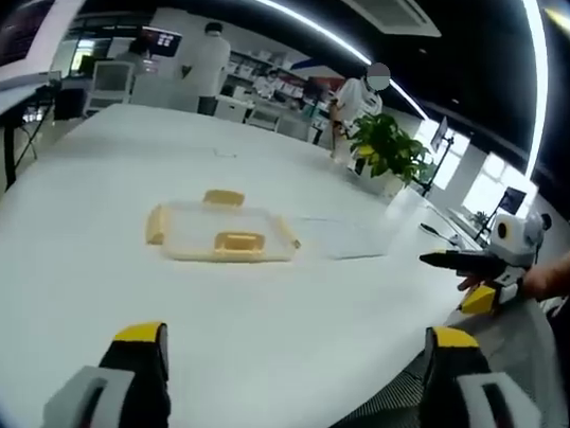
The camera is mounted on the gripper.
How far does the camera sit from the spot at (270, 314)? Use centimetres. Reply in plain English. Around 21.1 centimetres.
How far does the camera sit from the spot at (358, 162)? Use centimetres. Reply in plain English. The depth is 107.4 centimetres.
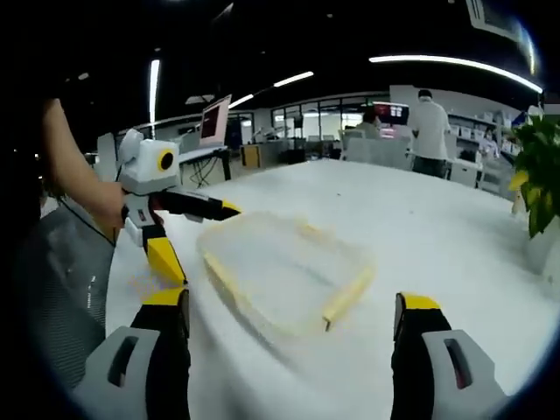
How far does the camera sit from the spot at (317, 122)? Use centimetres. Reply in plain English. Around 540.6 centimetres.
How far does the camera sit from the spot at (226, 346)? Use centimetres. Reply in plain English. The depth is 14.1 centimetres.
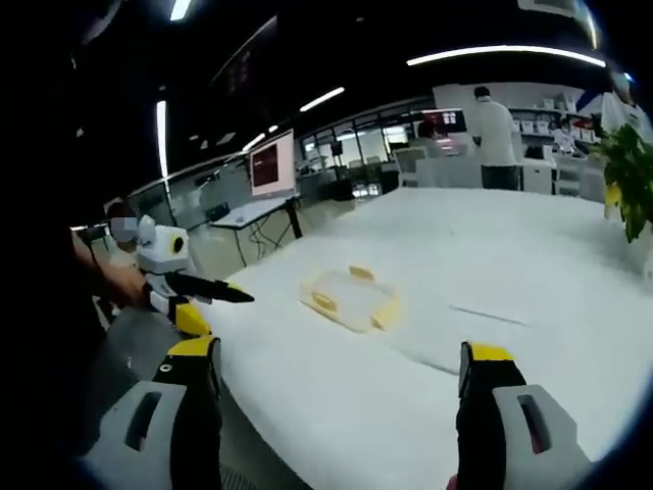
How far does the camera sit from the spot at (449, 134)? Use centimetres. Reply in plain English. Around 257.4 centimetres.
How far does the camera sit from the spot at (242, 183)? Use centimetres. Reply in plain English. The depth is 534.3 centimetres.
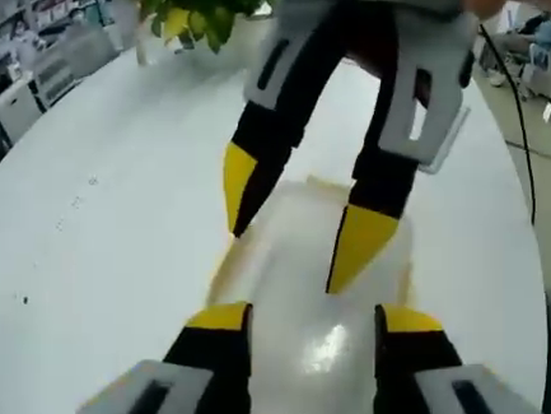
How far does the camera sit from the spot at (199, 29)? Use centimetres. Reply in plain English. Around 38.2 centimetres.
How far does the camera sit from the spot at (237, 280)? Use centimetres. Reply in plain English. The depth is 23.7 centimetres.
